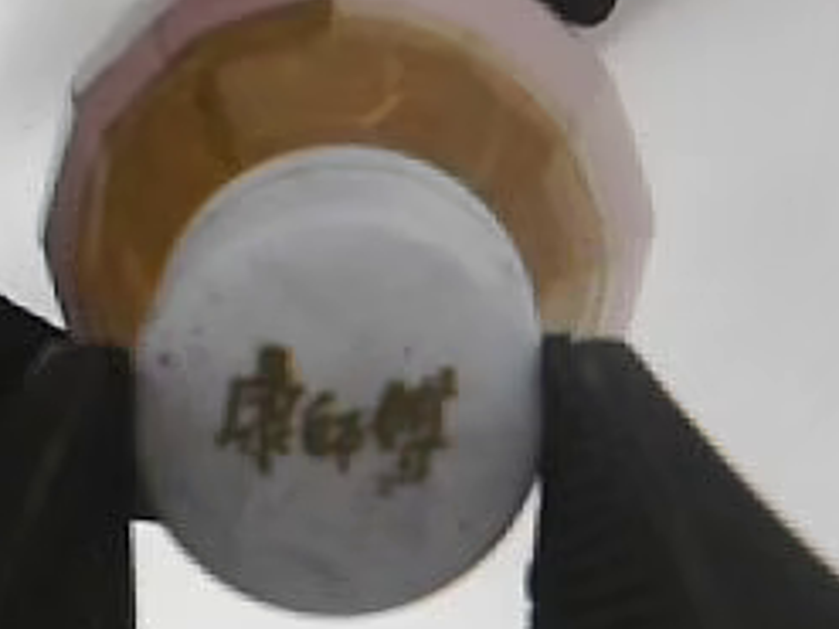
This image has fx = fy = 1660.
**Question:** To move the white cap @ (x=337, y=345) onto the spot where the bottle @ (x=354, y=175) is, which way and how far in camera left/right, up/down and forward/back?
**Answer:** Right 0.1 centimeters, up 1.0 centimeters, forward 0.6 centimeters.

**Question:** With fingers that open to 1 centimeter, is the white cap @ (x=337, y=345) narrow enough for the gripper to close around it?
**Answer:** Nope.

